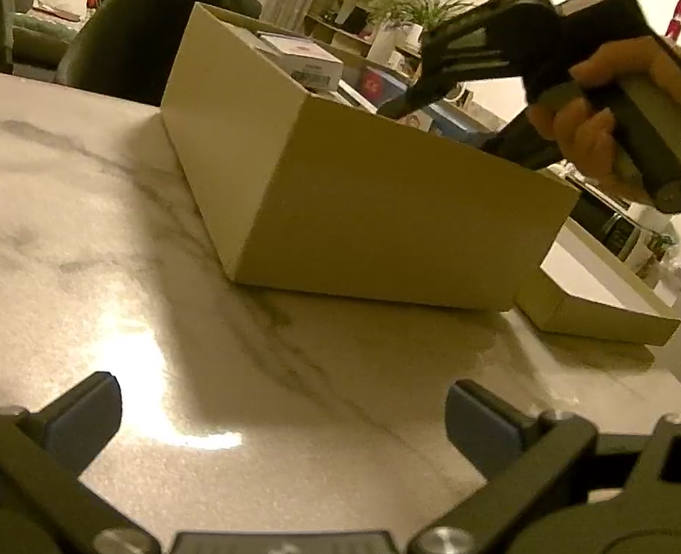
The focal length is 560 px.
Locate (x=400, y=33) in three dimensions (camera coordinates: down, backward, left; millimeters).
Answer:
(-1490, -3149, -393)

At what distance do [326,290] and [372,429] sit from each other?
96mm

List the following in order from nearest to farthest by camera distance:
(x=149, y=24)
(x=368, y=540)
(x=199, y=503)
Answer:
(x=368, y=540), (x=199, y=503), (x=149, y=24)

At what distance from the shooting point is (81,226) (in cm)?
26.6

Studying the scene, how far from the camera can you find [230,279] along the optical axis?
0.29 m

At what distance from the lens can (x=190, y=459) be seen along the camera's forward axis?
0.18 meters

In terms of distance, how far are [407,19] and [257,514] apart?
3386 mm

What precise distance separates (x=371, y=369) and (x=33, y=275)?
0.555 ft

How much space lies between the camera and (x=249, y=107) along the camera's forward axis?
28.7cm

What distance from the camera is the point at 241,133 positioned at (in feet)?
0.95

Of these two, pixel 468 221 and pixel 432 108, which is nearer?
pixel 468 221

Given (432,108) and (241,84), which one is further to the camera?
(432,108)

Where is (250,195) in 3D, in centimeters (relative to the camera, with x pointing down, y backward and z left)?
(-4.1, -27.1, 4.5)

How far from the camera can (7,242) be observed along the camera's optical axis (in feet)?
0.75

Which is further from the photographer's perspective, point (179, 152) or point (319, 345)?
point (179, 152)

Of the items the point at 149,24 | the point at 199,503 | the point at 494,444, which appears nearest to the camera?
the point at 494,444

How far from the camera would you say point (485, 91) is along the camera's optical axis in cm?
279.3

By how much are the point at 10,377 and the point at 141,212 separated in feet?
0.52

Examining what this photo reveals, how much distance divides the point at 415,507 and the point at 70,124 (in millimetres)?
352

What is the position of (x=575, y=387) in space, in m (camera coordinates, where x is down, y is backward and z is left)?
(0.079, -0.360, -0.168)

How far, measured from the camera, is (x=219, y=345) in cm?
24.0

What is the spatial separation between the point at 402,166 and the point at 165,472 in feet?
0.61

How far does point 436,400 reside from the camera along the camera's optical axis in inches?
10.95
